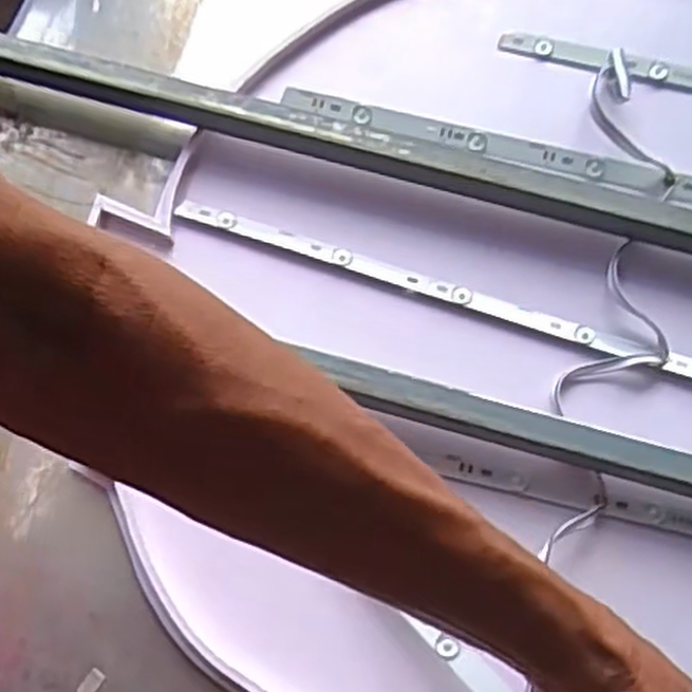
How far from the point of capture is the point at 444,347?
19.88 inches

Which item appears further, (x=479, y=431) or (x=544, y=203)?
(x=544, y=203)

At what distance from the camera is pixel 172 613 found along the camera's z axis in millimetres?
446

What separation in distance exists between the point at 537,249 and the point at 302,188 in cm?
15.2

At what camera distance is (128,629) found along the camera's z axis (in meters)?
0.456

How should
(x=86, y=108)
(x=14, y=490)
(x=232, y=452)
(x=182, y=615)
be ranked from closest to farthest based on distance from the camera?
1. (x=232, y=452)
2. (x=182, y=615)
3. (x=14, y=490)
4. (x=86, y=108)

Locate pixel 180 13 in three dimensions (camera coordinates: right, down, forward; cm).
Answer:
(-11.4, -23.1, 62.6)

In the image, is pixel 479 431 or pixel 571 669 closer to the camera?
pixel 571 669

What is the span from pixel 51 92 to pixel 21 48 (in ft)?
0.099

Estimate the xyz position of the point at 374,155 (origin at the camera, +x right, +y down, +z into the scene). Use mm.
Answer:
(18, -115, 530)

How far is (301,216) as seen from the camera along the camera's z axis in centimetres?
54.0

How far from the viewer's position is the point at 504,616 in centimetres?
30.8

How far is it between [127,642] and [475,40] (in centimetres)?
43.8

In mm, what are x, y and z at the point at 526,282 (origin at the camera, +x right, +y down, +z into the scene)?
(109, -37, 508)

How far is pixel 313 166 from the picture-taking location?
55.1cm

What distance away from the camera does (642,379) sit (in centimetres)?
48.2

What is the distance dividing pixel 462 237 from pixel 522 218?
3.8 cm

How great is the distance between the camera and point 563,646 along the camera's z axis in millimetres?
306

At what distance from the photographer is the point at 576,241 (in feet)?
1.679

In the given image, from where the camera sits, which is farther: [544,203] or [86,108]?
[86,108]

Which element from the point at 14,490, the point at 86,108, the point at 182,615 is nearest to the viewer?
the point at 182,615

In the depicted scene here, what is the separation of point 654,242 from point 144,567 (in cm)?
35.0

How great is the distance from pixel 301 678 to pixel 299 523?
0.170 m
